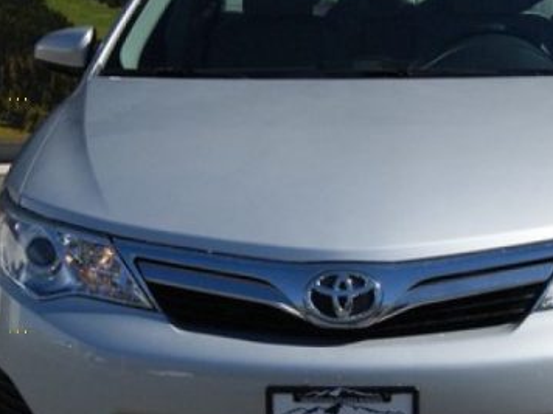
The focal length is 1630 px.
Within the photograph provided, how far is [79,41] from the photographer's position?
17.4 feet

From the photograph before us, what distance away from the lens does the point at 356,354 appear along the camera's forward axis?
350 cm

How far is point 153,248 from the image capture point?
370 cm

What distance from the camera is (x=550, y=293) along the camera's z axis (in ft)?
11.7

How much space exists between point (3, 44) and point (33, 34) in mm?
213

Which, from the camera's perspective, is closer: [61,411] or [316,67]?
[61,411]

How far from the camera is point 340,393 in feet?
11.4

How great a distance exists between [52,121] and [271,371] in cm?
142

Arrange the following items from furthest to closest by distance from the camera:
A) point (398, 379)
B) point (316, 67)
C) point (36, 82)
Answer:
point (36, 82)
point (316, 67)
point (398, 379)

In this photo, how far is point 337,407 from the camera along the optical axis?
350cm

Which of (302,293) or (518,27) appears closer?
(302,293)

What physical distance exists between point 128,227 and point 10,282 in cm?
32

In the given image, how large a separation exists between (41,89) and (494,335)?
242 inches

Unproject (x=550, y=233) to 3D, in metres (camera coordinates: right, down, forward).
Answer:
(0.61, 0.06, 3.62)

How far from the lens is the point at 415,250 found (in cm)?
360

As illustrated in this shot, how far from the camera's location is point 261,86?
15.6ft

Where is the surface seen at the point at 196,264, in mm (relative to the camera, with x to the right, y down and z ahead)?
(-178, 128, 3645)

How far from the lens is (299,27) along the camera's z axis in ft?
16.9

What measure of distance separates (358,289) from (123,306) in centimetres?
54

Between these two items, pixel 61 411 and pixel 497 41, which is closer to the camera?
pixel 61 411

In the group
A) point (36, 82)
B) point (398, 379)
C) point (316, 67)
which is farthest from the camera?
point (36, 82)

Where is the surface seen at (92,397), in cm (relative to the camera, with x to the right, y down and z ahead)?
(-41, 42, 360)

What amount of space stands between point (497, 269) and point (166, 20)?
206 centimetres
